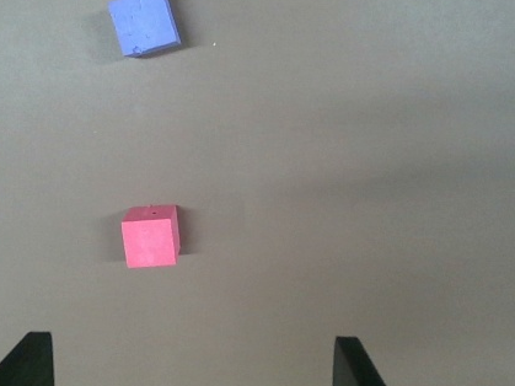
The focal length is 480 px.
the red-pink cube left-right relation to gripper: Left.
